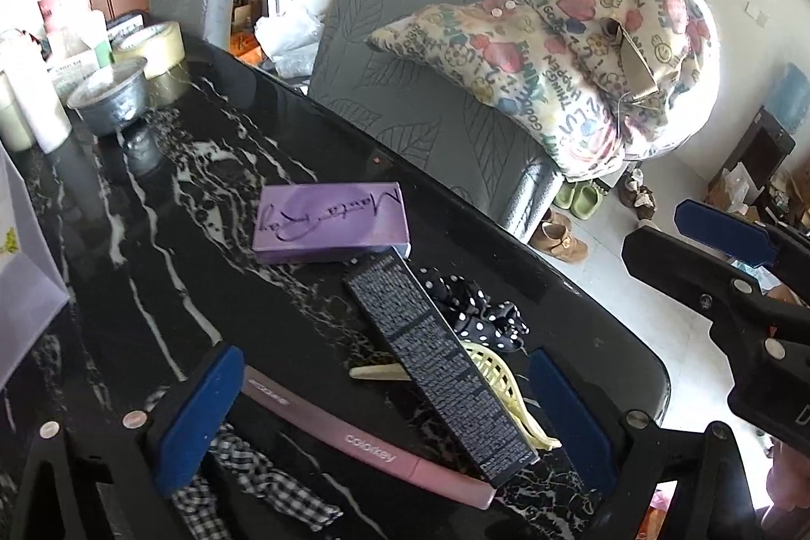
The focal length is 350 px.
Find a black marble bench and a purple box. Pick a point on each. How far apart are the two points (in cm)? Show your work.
Black marble bench: at (168, 223), depth ≈ 21.2 cm
Purple box: at (328, 223), depth ≈ 20.1 cm
Difference in the image plane ≈ 11.8 cm
Depth difference = 21.2 − 20.1 = 1.1 cm
Total distance = √(difference in the image plane² + depth difference²) = √(11.8² + 1.1²) = 11.9 cm
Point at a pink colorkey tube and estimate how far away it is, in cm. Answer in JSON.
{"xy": [379, 451], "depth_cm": 13.3}
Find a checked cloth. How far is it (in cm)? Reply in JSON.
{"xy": [281, 495], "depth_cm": 11.1}
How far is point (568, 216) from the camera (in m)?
1.250
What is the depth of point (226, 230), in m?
0.213
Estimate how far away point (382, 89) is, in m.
0.427
